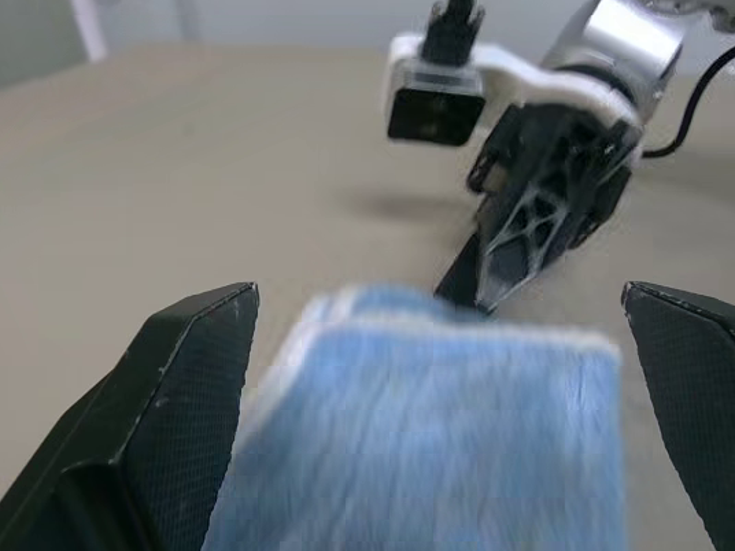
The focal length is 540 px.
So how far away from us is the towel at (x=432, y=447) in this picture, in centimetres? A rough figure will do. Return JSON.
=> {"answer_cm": 16}
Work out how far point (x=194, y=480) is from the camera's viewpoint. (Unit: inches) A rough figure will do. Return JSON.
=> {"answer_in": 3}
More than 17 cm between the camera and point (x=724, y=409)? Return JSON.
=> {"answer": false}
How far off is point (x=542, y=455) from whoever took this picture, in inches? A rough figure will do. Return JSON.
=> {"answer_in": 6}
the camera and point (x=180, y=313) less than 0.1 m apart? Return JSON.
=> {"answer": true}
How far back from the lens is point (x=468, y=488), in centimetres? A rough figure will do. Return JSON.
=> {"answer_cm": 15}
